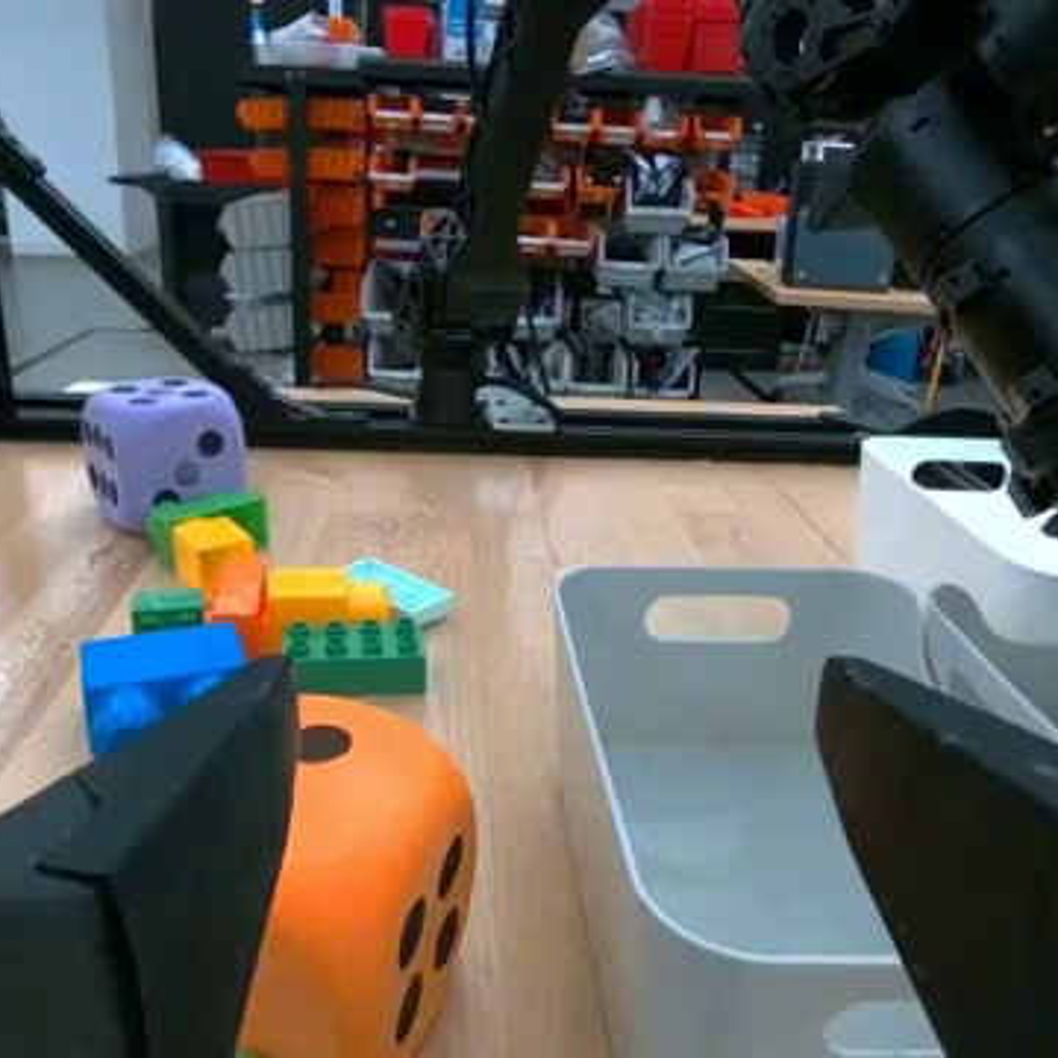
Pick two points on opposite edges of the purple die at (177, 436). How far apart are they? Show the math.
Real size: about 9.7 cm
Opposite edges: (89, 474), (235, 412)
Apparent size = sqrt((235 - 89)^2 + (474 - 412)^2) = 159 px
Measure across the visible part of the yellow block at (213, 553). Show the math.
Real size: about 3.9 cm
Opposite edges: (174, 553), (251, 553)
Apparent size = 251 - 174 = 77 px
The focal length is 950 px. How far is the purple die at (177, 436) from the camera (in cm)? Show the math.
Depth = focal length * real size / apparent size = 950 * 9.7 / 159 = 58.0 cm
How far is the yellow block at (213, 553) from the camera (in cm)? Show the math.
Depth = focal length * real size / apparent size = 950 * 3.9 / 77 = 48.1 cm
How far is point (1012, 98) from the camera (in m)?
0.297
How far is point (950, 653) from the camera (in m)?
0.331
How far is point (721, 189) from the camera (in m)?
2.259
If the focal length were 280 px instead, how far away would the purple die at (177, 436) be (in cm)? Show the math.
Depth = focal length * real size / apparent size = 280 * 9.7 / 159 = 17.1 cm
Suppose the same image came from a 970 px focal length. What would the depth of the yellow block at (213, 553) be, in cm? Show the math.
Depth = focal length * real size / apparent size = 970 * 3.9 / 77 = 49.1 cm
